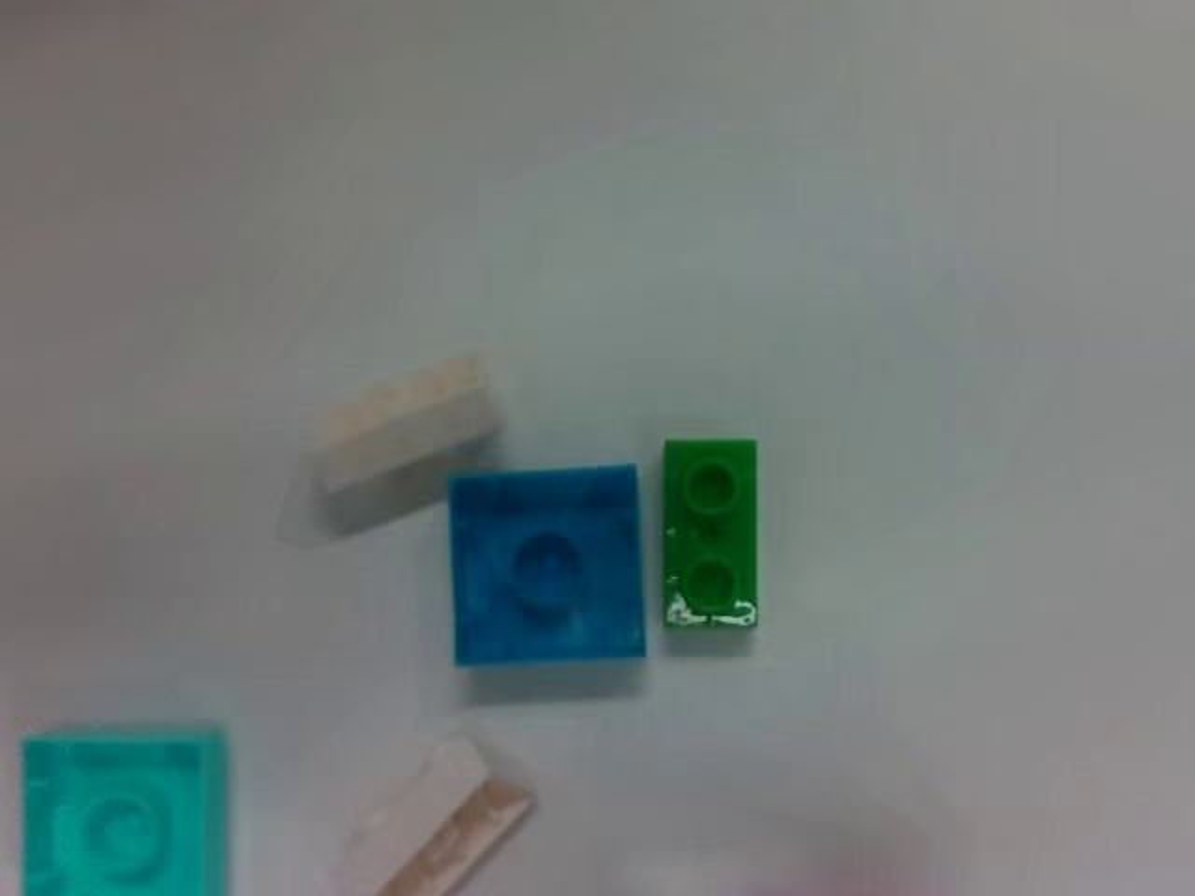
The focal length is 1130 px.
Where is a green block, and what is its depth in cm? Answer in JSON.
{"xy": [710, 532], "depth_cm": 18.7}
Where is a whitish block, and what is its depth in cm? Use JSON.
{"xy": [402, 426], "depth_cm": 18.6}
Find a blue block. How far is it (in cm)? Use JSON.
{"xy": [546, 566], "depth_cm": 19.0}
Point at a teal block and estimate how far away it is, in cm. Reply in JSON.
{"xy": [124, 812], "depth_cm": 19.1}
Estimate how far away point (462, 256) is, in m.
0.20
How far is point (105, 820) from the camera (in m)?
0.19
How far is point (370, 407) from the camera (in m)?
0.19
